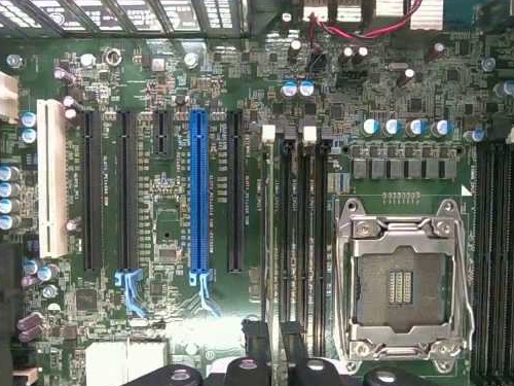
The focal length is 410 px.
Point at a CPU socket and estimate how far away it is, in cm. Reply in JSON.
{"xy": [402, 297], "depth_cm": 23.4}
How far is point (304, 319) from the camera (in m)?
0.235
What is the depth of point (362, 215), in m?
0.232
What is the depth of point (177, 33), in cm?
22.4
